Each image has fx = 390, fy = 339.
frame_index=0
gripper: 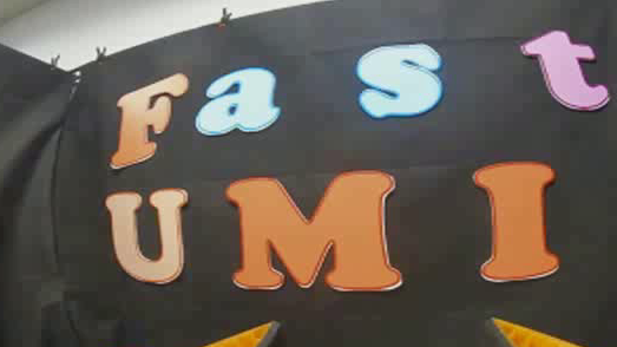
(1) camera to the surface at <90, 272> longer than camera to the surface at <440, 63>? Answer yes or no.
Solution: Yes.
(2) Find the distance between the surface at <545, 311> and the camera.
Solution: It's 554 millimetres away.
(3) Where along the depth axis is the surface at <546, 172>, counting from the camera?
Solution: Roughly 600 millimetres from the viewpoint.
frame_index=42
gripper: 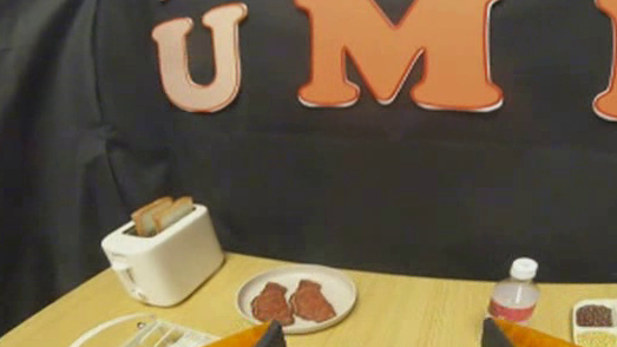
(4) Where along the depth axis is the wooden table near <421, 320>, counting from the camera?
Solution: Close to 520 millimetres.
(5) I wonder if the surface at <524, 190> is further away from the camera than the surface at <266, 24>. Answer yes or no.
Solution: No.
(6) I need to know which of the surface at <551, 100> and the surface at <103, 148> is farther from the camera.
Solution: It would be the surface at <103, 148>.
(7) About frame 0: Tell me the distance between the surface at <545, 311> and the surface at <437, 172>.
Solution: ~358 millimetres
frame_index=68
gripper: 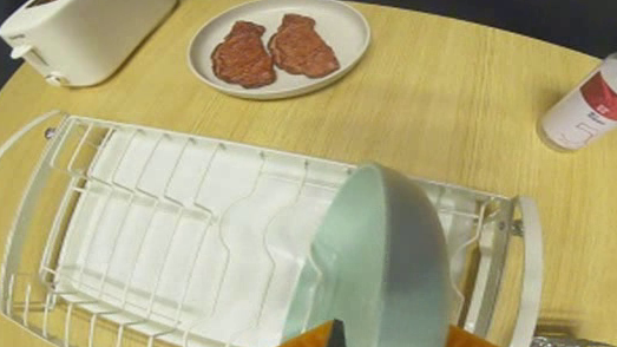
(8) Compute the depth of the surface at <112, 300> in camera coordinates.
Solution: That's 321 millimetres.
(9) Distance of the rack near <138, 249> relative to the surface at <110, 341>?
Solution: Around 112 millimetres, point to point.
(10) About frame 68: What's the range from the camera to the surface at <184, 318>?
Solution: Maybe 310 millimetres.
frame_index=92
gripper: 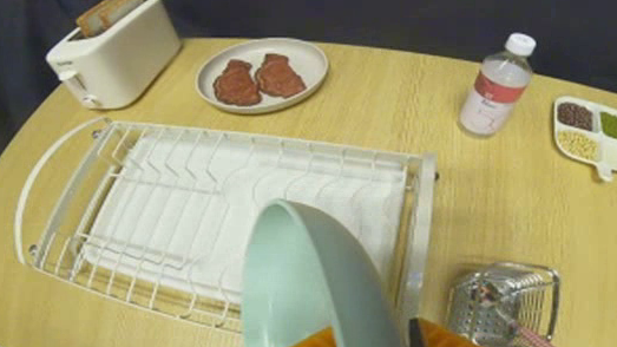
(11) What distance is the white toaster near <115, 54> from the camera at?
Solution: That's 483 millimetres.
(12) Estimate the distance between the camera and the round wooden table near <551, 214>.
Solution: I'd estimate 412 millimetres.
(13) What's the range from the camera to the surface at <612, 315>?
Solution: That's 330 millimetres.
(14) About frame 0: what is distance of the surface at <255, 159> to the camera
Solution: 773 millimetres or so.
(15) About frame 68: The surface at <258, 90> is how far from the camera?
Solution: About 384 millimetres from the camera.
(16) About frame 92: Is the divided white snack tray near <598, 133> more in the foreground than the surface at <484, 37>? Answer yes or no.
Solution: Yes.
